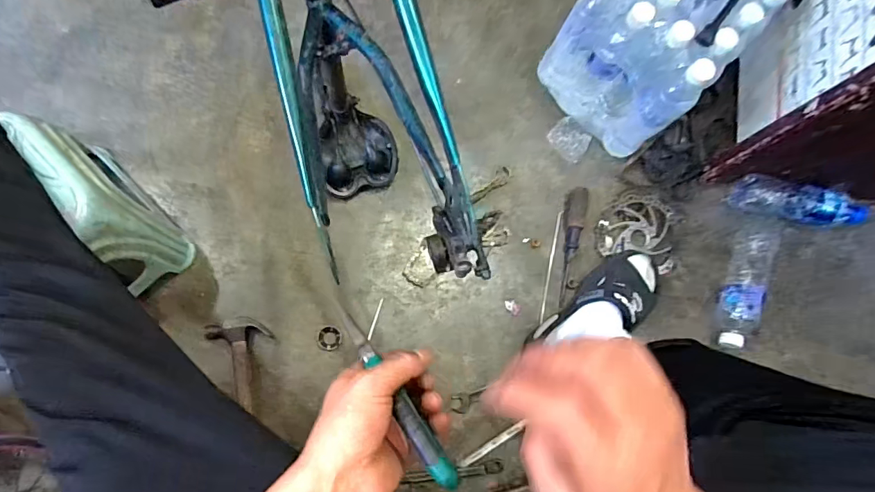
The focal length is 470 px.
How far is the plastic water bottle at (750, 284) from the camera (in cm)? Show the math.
Opposite edges: (761, 219), (729, 350)
Actual span ~ 23.7 cm
Apparent span = sqrt((761 - 729)**2 + (350 - 219)**2) = 135 px
Distance from the camera = focal length * actual span / apparent span = 470 * 23.7 / 135 = 82.5 cm
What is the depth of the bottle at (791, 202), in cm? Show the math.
Opposite edges: (730, 191), (870, 217)
Actual span ~ 25.2 cm
Apparent span = sqrt((870 - 730)**2 + (217 - 191)**2) = 142 px
Distance from the camera = focal length * actual span / apparent span = 470 * 25.2 / 142 = 83.4 cm
